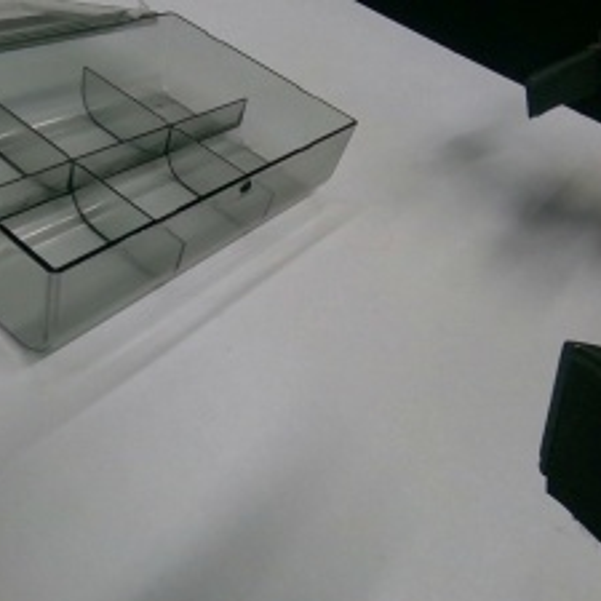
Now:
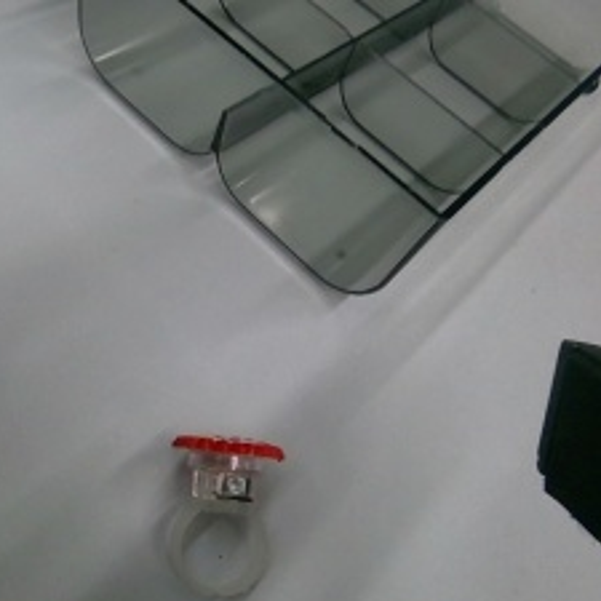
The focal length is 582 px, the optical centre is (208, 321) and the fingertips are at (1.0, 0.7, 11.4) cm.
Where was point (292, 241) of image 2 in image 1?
out of view
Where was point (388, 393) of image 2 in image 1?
[63, 433]
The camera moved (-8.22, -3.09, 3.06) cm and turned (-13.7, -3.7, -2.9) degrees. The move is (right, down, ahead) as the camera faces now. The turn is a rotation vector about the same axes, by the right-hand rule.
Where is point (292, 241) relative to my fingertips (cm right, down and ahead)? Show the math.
In image 1: out of view, so can't triangulate
Depth ≈ 16.8 cm
Right of the camera = (x − centre x) × depth ÷ focal length = (292 − 208) × 16.8 ÷ 582 = 2.4 cm
Down from the camera = (y − centre y) × depth ÷ focal length = (241 − 321) × 16.8 ÷ 582 = -2.3 cm
From the fingertips = (right, down, depth) − fingertips = (2.4, -2.3, 16.8) − (1.0, 0.7, 11.4) = (1.4, -3.0, 5.4) cm
Between the fingers? no
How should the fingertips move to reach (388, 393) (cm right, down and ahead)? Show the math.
In image 1: (63, 433)
Lens distortion: small
With the camera's turn undone = (63, 433) rotated by (13.7, 3.7, 2.9) degrees = (103, 286)
Parallax in x = 103 − 388 = -285 px
Pixels from centre = 103 − 208 = -105 px
Depth = (focal length × move right − pixels from centre × move ahead) ÷ parallax = (582 × (-8.22) − (-105) × 3.06) ÷ (-285) = (-4784.04 − (-321.3)) ÷ (-285) = -4462.74 ÷ (-285) = 15.7 cm
Right of the camera = (x − centre x) × depth ÷ focal length = (388 − 208) × 15.7 ÷ 582 = 4.9 cm
Down from the camera = (y − centre y) × depth ÷ focal length = (393 − 321) × 15.7 ÷ 582 = 1.9 cm
From the fingertips = (right, down, depth) − fingertips = (4.9, 1.9, 15.7) − (1.0, 0.7, 11.4) = (3.9, 1.2, 4.3) cm
Between the fingers? no
